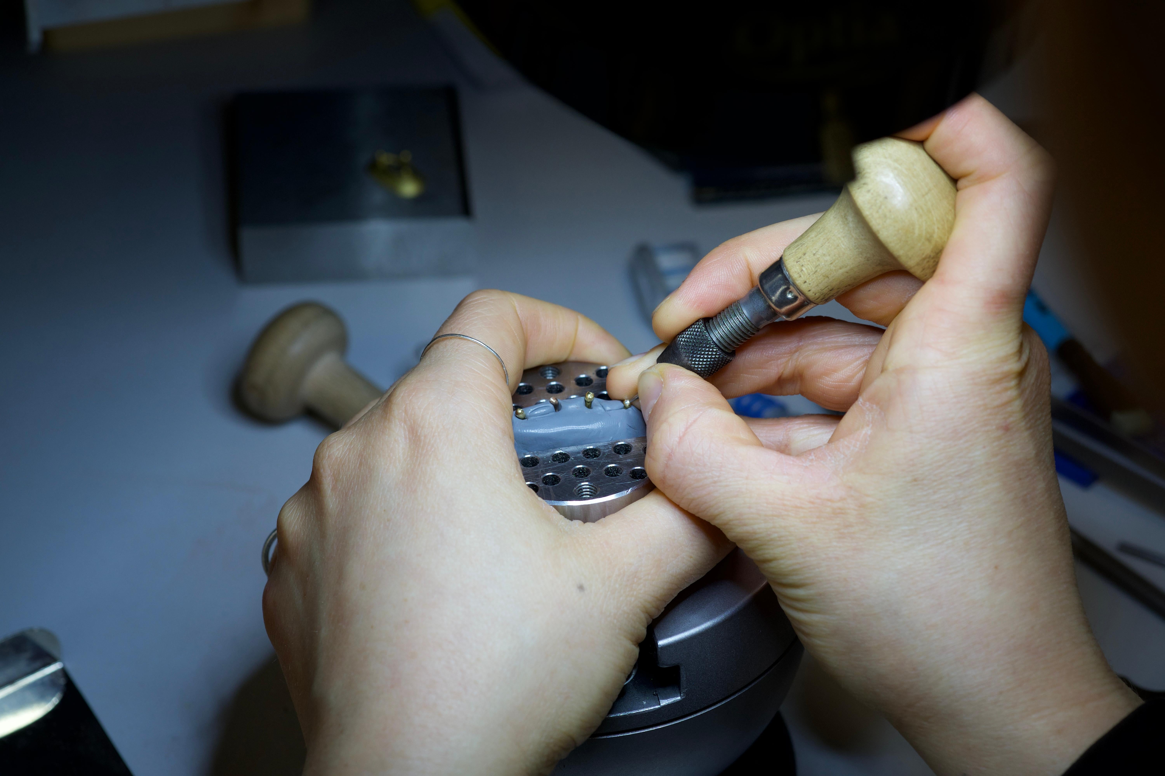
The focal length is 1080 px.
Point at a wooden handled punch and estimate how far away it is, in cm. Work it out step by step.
Location: (838, 249)
Endpoints: (665, 363), (945, 172)
Apparent size = √((945 − 665)² + (363 − 172)²) = 339 px
True size ≈ 8.5 cm
Depth = focal length × true size / apparent size = 1080 × 8.5 / 339 = 27.1 cm
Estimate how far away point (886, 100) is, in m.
0.189
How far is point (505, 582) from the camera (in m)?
0.258
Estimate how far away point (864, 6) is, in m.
0.180
